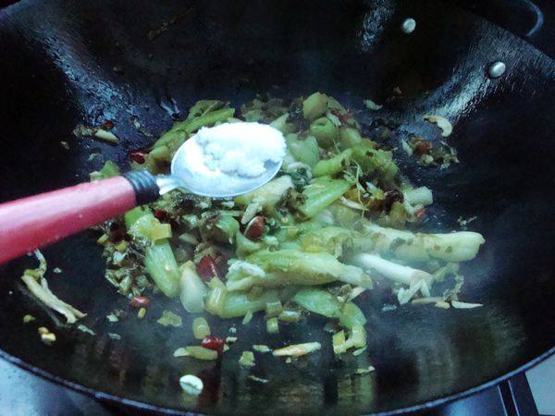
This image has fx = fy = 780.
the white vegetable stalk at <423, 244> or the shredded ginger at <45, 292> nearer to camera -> shredded ginger
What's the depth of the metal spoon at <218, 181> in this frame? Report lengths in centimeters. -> 37.9
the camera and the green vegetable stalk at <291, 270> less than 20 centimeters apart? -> no
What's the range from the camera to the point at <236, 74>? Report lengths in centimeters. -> 47.5
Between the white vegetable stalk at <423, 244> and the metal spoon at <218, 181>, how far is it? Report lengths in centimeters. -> 10.7
